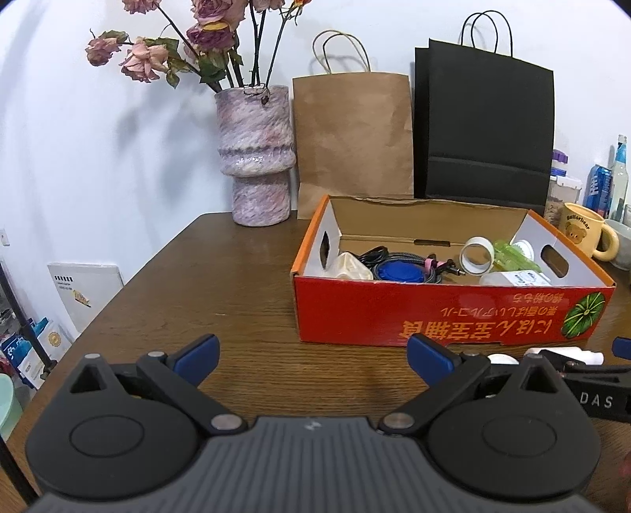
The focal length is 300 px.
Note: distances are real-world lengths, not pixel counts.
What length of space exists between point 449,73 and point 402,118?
0.120 m

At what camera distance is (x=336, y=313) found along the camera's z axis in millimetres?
233

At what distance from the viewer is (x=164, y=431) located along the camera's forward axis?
51 millimetres

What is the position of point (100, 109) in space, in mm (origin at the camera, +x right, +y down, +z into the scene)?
(-533, -385, 511)

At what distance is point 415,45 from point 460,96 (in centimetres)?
15.9

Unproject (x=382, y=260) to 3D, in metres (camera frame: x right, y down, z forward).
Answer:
(0.080, -0.004, 0.342)

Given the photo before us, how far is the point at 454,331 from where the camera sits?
226 millimetres

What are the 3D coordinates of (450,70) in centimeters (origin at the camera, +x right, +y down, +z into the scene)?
(21.4, -30.3, 35.2)

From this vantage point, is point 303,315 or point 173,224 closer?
point 303,315

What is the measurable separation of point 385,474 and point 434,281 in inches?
11.70

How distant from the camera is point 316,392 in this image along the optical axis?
0.209 m

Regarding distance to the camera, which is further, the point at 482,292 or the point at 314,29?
the point at 314,29

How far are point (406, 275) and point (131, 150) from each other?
2.151 feet

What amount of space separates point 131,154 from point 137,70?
347 mm

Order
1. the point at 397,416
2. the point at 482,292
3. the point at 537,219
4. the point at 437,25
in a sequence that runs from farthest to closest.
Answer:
the point at 437,25 → the point at 537,219 → the point at 482,292 → the point at 397,416

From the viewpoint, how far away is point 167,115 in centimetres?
52.4

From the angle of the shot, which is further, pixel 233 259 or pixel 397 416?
pixel 233 259

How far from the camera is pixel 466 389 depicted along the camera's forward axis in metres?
0.072

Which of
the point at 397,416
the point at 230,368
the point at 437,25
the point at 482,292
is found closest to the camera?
the point at 397,416

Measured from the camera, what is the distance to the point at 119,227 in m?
0.668

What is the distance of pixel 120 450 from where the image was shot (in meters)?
0.041

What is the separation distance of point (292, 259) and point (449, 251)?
22.9cm

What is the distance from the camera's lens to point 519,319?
210 mm
